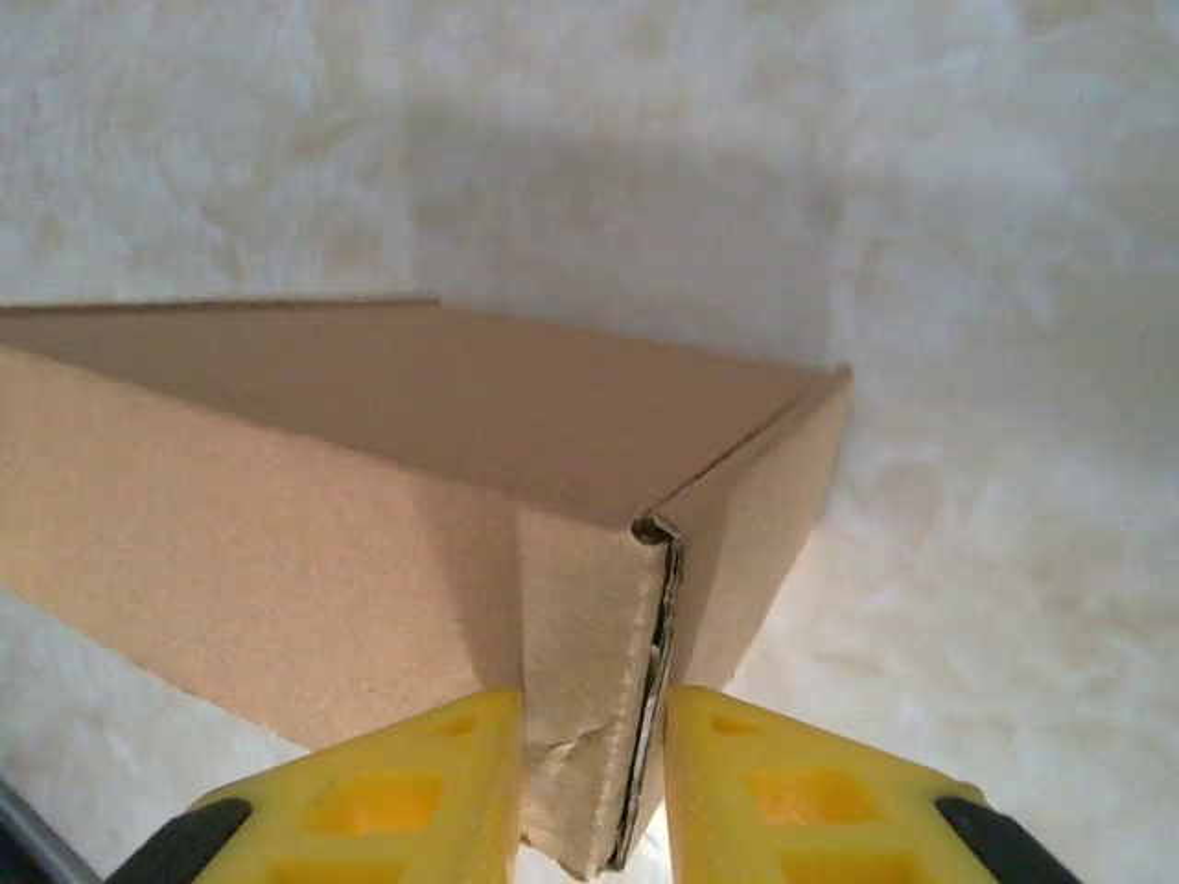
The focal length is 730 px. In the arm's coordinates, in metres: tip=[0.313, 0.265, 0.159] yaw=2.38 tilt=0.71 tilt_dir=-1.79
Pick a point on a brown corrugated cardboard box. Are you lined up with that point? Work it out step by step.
Brown corrugated cardboard box: at (341, 516)
Where the gripper would land, going straight down: (594, 723)
Error right in the image ≈ -0.035 m
Error up in the image ≈ 0.027 m
Image right, in the arm's axes = (cos(yaw), sin(yaw)) = (cos(2.38), sin(2.38)) = (-0.724, 0.690)
Image up, in the arm's axes = (-sin(yaw), cos(yaw)) = (-0.690, -0.724)
Move = error right × image right + error up × image up = -0.035 × (-0.724, 0.690) + 0.027 × (-0.690, -0.724) = (0.007, -0.044) m
New position = tip + move = (0.313, 0.265) + (0.007, -0.044) = (0.320, 0.221) m
Distance to move = √(0.007² + (-0.044)²) = 0.045 m
Lined up (within 0.02 m)? 0.045 ≥ 0.02, so no
